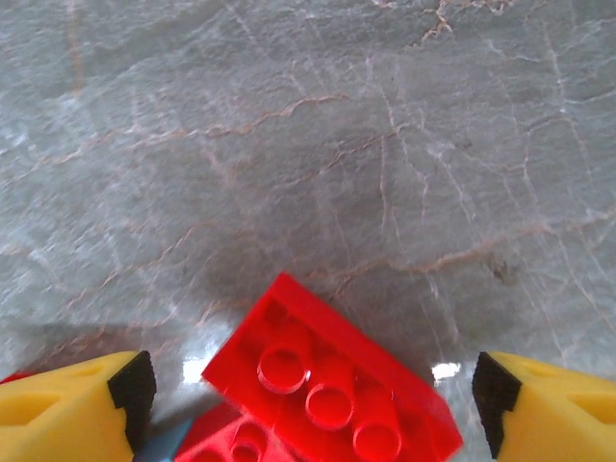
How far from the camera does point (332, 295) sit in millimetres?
117

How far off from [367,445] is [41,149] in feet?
0.430

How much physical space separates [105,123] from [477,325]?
0.426 ft

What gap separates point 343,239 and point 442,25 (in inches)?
2.58

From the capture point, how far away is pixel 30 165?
11.9 centimetres

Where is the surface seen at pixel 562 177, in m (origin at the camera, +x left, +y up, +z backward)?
(-0.071, 0.014, -0.106)

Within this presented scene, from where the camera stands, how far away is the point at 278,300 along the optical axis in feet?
0.308

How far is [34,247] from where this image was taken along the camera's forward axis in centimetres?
12.3

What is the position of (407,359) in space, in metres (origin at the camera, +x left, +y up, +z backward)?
(-0.030, -0.041, -0.118)

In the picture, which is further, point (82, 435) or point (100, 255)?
point (100, 255)

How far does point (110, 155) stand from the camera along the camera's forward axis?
0.116 metres

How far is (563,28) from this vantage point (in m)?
0.100

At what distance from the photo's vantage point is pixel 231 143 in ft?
0.369

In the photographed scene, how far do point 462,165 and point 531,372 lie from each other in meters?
0.057

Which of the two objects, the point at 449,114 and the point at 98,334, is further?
the point at 98,334

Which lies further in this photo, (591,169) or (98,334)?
(98,334)

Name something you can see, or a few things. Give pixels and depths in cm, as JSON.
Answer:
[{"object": "red brick", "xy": [327, 380], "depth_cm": 9.8}]

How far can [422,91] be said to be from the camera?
0.106 metres
